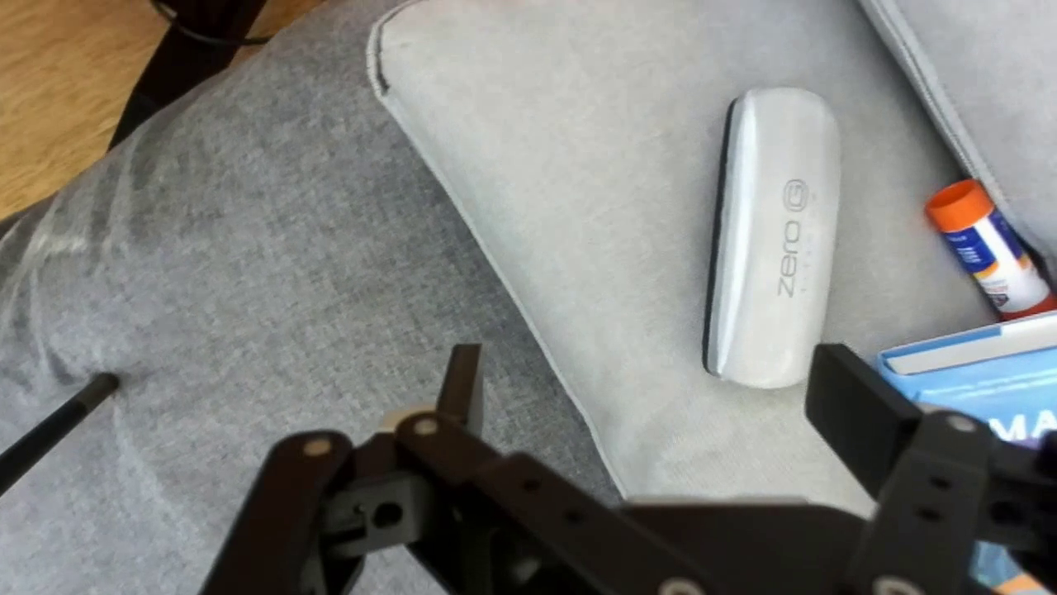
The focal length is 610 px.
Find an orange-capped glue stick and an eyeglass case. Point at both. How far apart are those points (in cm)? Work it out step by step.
Orange-capped glue stick: pixel (995, 251), depth ~ 34.8 cm
Eyeglass case: pixel (780, 240), depth ~ 31.7 cm
Offset across the image ~ 13.5 cm
Depth offset = 34.8 - 31.7 = 3.1 cm
Straight-line distance = sqrt(offset across the image**2 + depth offset**2) = sqrt(13.5**2 + 3.1**2) = 13.9 cm
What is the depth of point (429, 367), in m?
0.531
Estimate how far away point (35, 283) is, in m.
0.562
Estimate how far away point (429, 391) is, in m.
0.540
